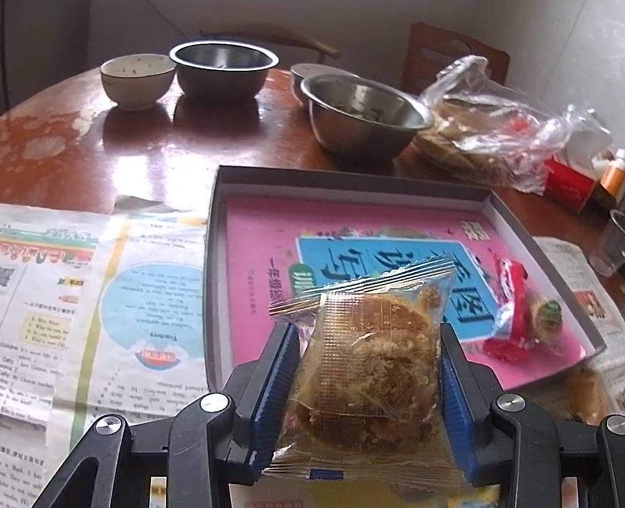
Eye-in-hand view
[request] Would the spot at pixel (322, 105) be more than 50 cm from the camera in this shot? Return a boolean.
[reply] False
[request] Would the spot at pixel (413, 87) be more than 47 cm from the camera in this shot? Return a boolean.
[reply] True
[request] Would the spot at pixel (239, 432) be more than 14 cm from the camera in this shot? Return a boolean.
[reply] False
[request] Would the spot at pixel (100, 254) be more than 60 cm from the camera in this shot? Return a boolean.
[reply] False
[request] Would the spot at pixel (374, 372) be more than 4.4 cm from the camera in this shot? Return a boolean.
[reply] True
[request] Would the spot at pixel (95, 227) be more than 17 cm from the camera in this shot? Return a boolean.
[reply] True
